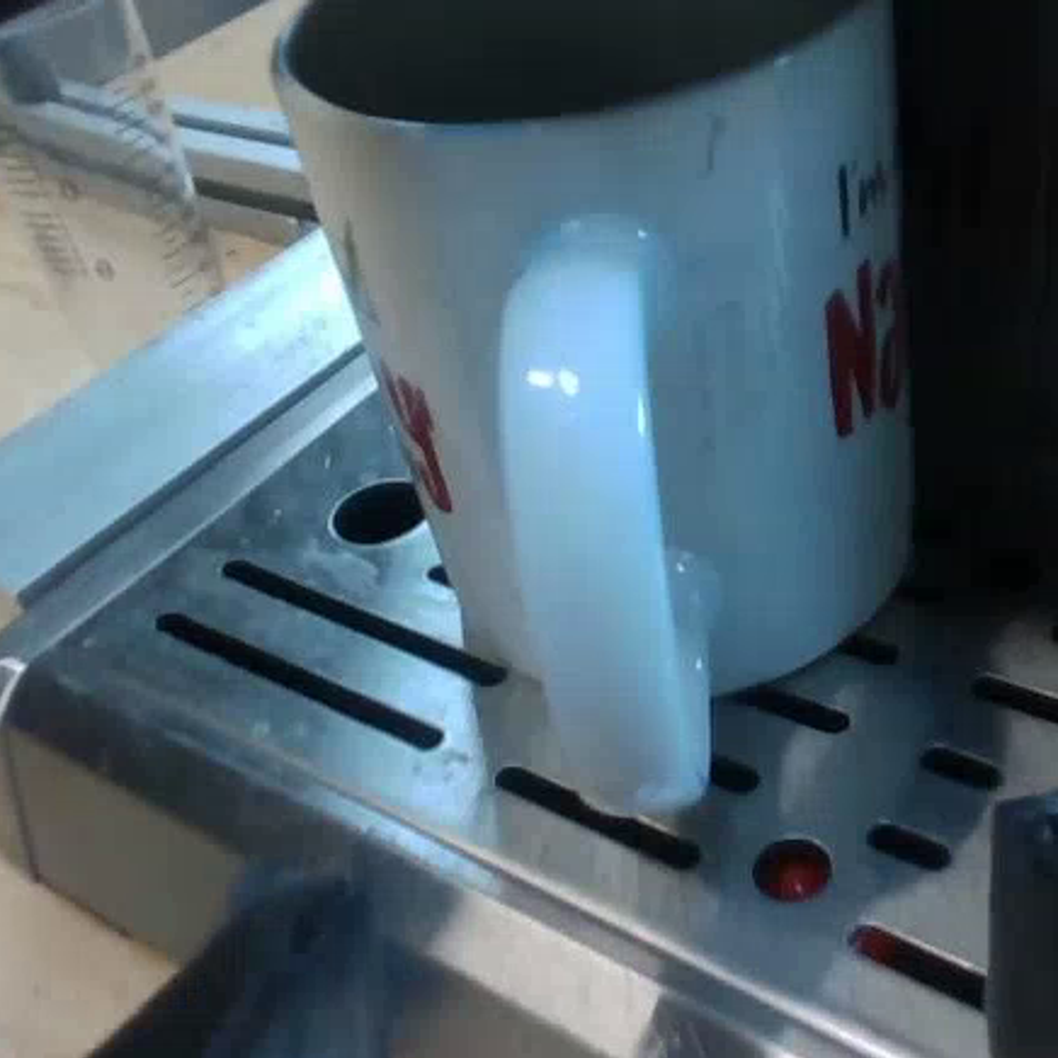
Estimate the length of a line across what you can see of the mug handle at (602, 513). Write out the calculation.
True size ≈ 7.0 cm
Edges: (556, 230), (651, 810)
Size in pixels = √((651 - 556)² + (810 - 230)²) = 588 px
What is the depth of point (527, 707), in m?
0.23
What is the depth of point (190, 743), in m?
0.24
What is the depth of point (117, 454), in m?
0.32
